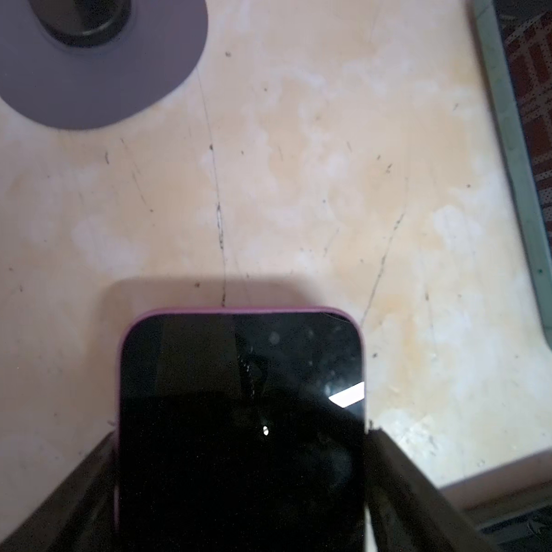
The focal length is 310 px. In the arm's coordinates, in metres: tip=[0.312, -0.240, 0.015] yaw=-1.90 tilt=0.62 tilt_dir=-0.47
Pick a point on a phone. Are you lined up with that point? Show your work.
Phone: pixel (240, 426)
Spot straight below the gripper: (242, 453)
Offset right in the picture ~ -0.003 m
Offset up in the picture ~ 0.011 m
Picture right, in the arm's axes = (cos(yaw), sin(yaw)) = (cos(-1.90), sin(-1.90)) = (-0.323, -0.946)
Picture up, in the arm's axes = (-sin(yaw), cos(yaw)) = (0.946, -0.323)
Move = offset right * picture right + offset up * picture up = -0.003 * (-0.323, -0.946) + 0.011 * (0.946, -0.323) = (0.011, -0.001) m
Goal = tip + move = (0.312, -0.240) + (0.011, -0.001) = (0.323, -0.241) m
Length of the move = sqrt(0.011**2 + (-0.001)**2) = 0.011 m
Lined up (within 0.02 m)? 0.011 < 0.02, so yes
